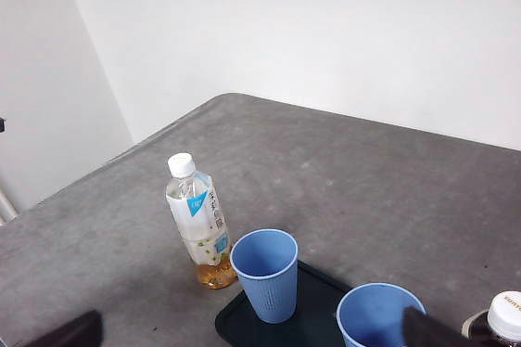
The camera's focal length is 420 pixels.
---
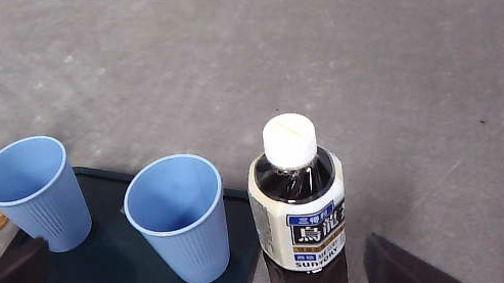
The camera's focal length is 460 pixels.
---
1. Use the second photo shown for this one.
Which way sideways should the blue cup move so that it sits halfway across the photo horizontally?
Right.
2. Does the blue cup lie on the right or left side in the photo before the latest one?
Right.
